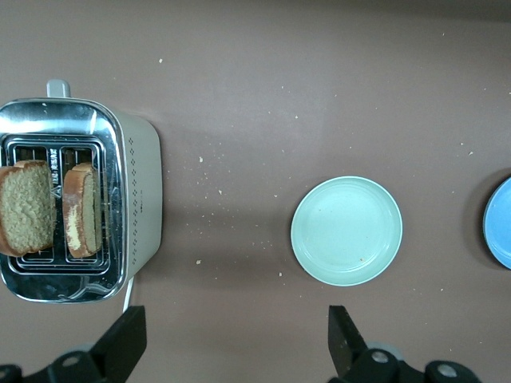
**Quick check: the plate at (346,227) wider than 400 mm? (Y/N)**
N.

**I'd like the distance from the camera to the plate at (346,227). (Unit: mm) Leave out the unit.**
556

